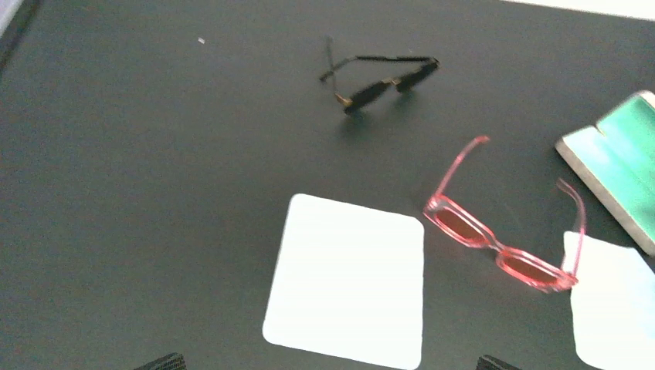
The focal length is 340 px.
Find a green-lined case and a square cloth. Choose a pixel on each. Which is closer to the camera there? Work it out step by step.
Green-lined case: pixel (605, 150), depth: about 41.2 cm
Square cloth: pixel (344, 312), depth: about 28.9 cm
Depths: 28.9 < 41.2
Closer to the camera: square cloth
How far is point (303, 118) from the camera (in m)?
0.38
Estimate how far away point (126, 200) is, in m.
0.30
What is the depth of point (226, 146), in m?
0.35
